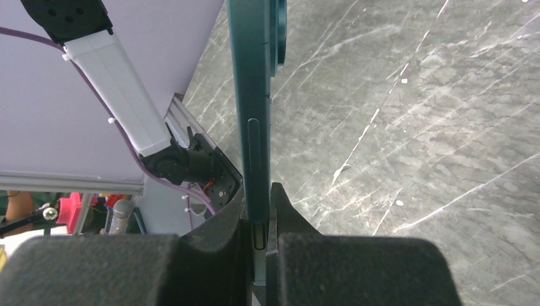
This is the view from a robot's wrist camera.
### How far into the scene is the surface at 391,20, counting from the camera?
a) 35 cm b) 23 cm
a) 35 cm

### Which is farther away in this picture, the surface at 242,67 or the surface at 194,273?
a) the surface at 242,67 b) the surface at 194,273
a) the surface at 242,67

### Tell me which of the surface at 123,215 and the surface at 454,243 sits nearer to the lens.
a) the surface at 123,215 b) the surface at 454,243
b) the surface at 454,243

